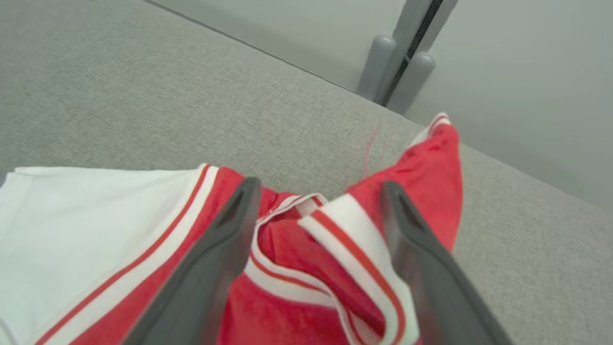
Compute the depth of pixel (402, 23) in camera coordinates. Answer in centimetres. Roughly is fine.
Pixel (402, 23) sits about 46 cm away.
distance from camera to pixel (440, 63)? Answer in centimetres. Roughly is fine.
Maybe 48 cm.
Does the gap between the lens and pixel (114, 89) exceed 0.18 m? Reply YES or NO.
YES.
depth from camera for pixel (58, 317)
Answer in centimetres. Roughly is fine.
Somewhere near 15 cm.
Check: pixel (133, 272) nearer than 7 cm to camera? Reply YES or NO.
NO.
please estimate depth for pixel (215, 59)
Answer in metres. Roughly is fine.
About 0.29 m.
